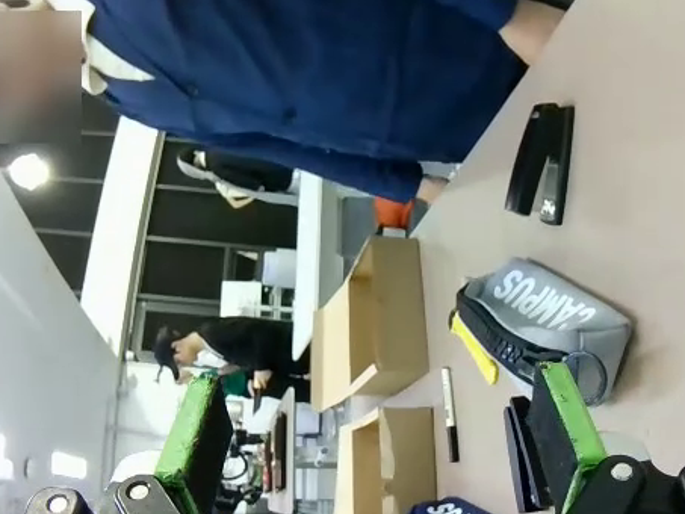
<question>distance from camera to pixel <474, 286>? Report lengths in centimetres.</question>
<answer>56.7</answer>
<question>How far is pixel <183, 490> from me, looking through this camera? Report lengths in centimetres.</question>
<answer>9.9</answer>
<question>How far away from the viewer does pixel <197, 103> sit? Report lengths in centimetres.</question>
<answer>78.8</answer>
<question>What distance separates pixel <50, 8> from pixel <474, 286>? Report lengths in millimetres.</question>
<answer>722</answer>
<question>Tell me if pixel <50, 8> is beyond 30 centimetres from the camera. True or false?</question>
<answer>true</answer>
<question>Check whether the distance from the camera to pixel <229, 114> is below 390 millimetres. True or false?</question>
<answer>false</answer>
